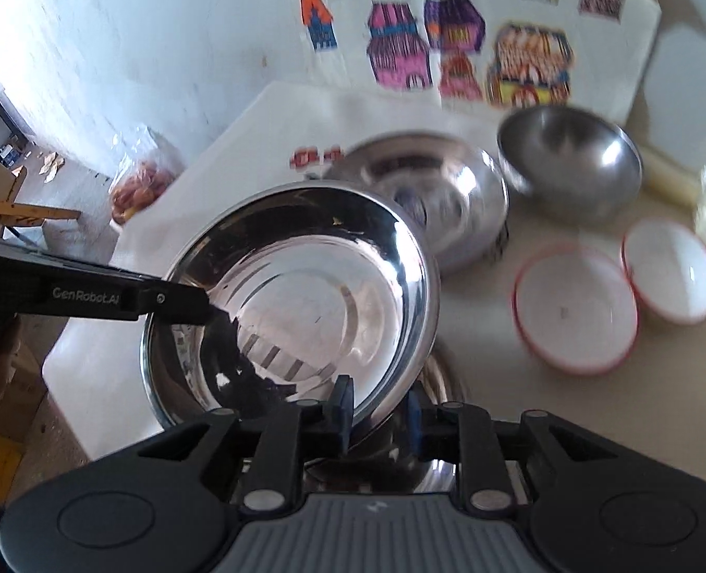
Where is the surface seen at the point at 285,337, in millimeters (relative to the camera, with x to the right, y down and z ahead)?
(-31, 24, 176)

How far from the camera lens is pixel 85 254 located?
1469 millimetres

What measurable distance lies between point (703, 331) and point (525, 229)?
173mm

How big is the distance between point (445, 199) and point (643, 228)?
0.165 m

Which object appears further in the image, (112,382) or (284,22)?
(284,22)

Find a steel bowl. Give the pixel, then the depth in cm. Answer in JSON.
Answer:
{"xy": [572, 162], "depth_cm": 27.3}

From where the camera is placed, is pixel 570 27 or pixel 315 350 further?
pixel 570 27

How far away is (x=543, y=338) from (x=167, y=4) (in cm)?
67.5

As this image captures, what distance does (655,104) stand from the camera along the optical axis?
0.758 feet

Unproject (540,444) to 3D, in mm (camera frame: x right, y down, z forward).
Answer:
(39, 33, 69)

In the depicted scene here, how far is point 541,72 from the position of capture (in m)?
0.282

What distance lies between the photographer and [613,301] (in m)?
0.222

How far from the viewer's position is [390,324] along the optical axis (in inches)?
6.34

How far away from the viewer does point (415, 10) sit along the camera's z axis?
11.77 inches

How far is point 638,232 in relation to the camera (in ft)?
0.741

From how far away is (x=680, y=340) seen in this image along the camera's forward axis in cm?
20.7

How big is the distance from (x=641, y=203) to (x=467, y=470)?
1.089ft

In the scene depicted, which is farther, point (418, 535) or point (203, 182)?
point (203, 182)
